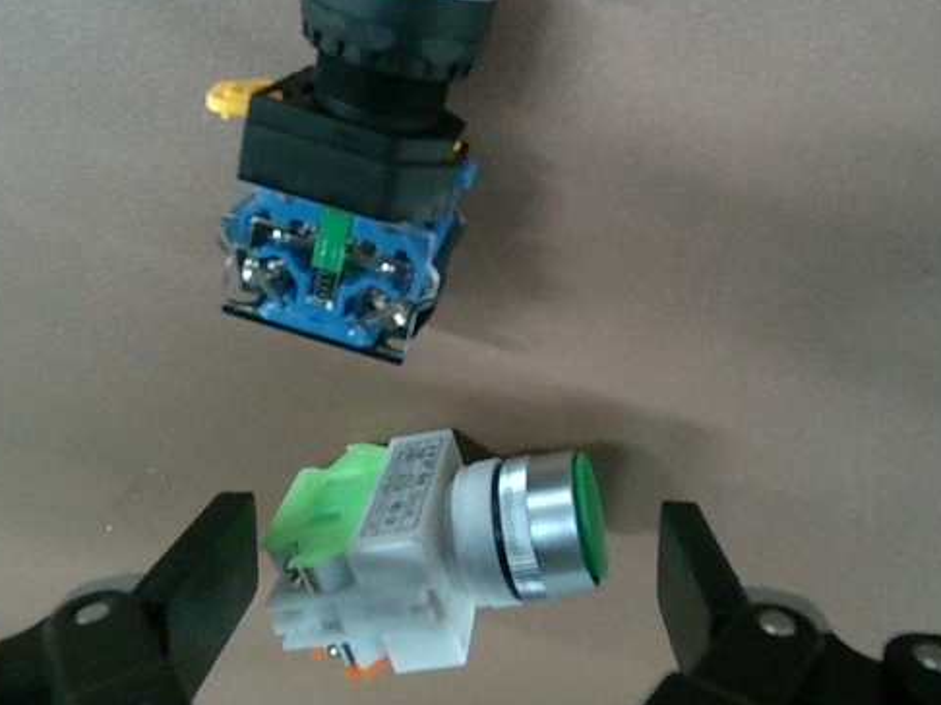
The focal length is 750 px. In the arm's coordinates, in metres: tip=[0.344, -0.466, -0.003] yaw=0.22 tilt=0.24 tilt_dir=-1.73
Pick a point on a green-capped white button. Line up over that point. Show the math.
Green-capped white button: pixel (444, 545)
Spot straight below the gripper: (458, 549)
Error right in the picture ≈ 0.002 m
Error up in the picture ≈ 0.021 m
Picture right, in the arm's axes = (cos(yaw), sin(yaw)) = (cos(0.22), sin(0.22)) = (0.976, 0.218)
Picture up, in the arm's axes = (-sin(yaw), cos(yaw)) = (-0.218, 0.976)
Move = error right × picture right + error up × picture up = 0.002 × (0.976, 0.218) + 0.021 × (-0.218, 0.976) = (-0.003, 0.021) m
Target = tip + move = (0.344, -0.466) + (-0.003, 0.021) = (0.341, -0.445) m
Length of the move = √((-0.003)² + 0.021²) = 0.021 m
Lined up before moving (within 0.02 m)? 0.021 ≥ 0.02, so no
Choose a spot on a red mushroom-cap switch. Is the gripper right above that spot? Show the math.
Red mushroom-cap switch: pixel (366, 132)
Spot straight below the gripper: (458, 549)
Error right in the picture ≈ -0.006 m
Error up in the picture ≈ 0.094 m
Picture right, in the arm's axes = (cos(yaw), sin(yaw)) = (cos(0.22), sin(0.22)) = (0.976, 0.218)
Picture up, in the arm's axes = (-sin(yaw), cos(yaw)) = (-0.218, 0.976)
Move = error right × picture right + error up × picture up = -0.006 × (0.976, 0.218) + 0.094 × (-0.218, 0.976) = (-0.026, 0.090) m
Target = tip + move = (0.344, -0.466) + (-0.026, 0.090) = (0.318, -0.376) m
Length of the move = √((-0.026)² + 0.090²) = 0.094 m
Lined up (within 0.02 m)? 0.094 ≥ 0.02, so no
